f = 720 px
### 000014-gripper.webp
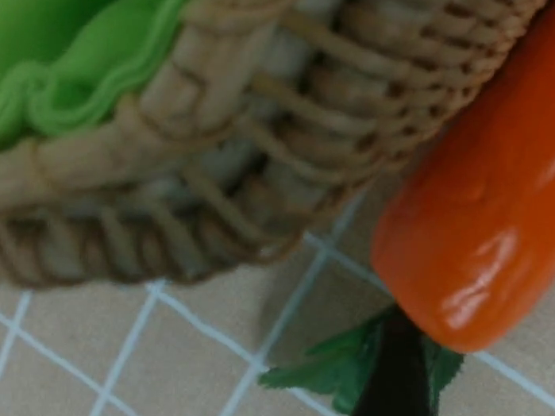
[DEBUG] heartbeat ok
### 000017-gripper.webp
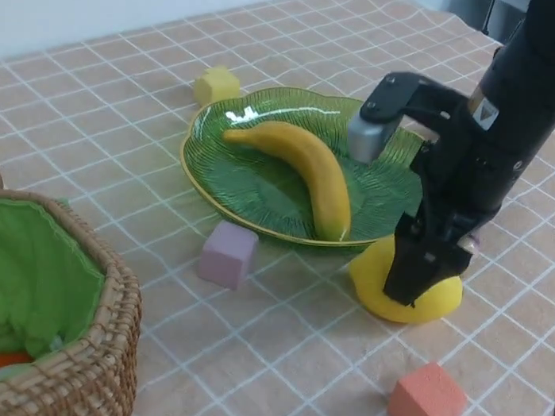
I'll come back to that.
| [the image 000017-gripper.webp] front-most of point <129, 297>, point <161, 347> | point <129, 297> |
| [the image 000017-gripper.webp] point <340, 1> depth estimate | 1145 mm |
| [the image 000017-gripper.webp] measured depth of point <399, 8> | 1158 mm |
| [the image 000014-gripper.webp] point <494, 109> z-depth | 134 mm |
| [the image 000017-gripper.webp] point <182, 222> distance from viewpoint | 653 mm |
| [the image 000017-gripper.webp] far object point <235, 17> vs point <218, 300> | point <235, 17> |
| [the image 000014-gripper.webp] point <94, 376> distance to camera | 255 mm |
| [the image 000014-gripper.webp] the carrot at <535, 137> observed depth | 131 mm |
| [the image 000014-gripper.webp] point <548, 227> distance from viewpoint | 134 mm |
